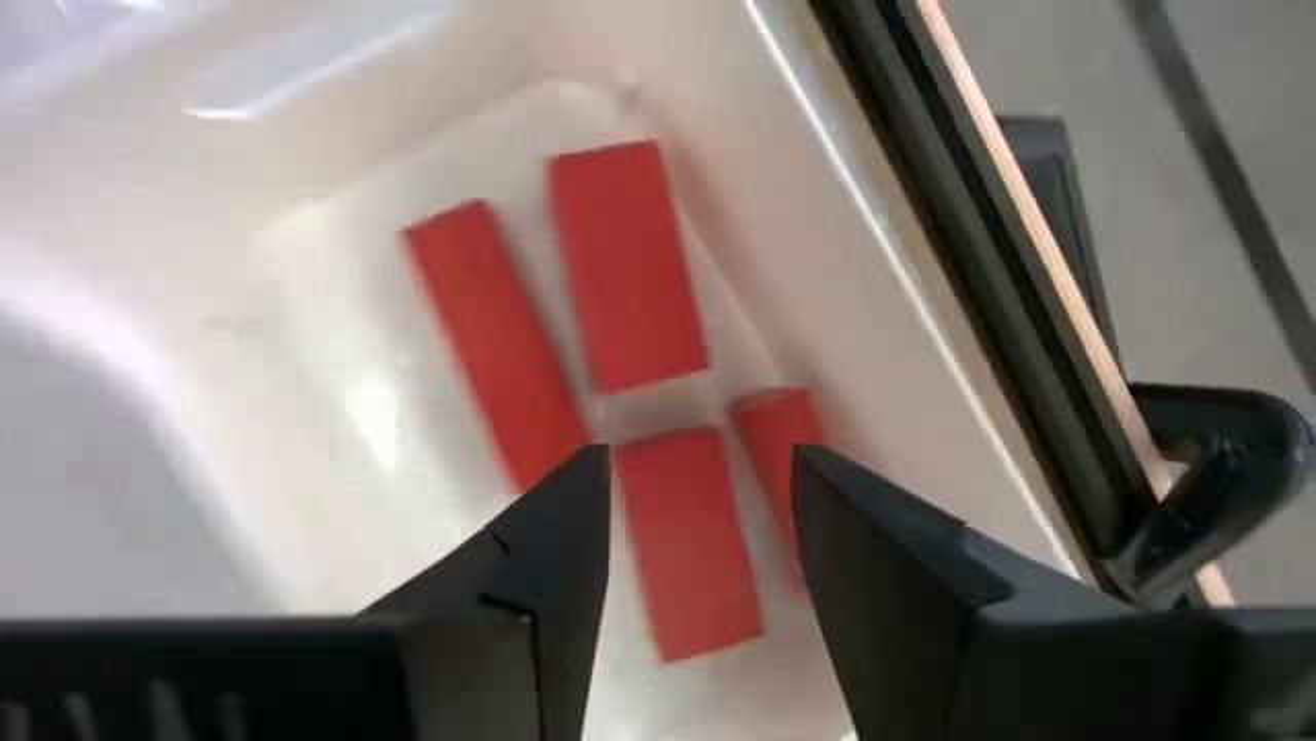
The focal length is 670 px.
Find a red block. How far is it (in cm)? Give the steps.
Pixel: (463, 266)
Edges: (460, 361), (540, 325)
Apparent size = √((540 - 460)² + (361 - 325)²) = 88 px
Physical size ≈ 2.3 cm
Distance from the camera = focal length · physical size / apparent size = 670 · 2.3 / 88 = 17.5 cm
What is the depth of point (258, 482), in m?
0.185
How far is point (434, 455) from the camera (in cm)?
18.6
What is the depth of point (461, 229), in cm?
17.5
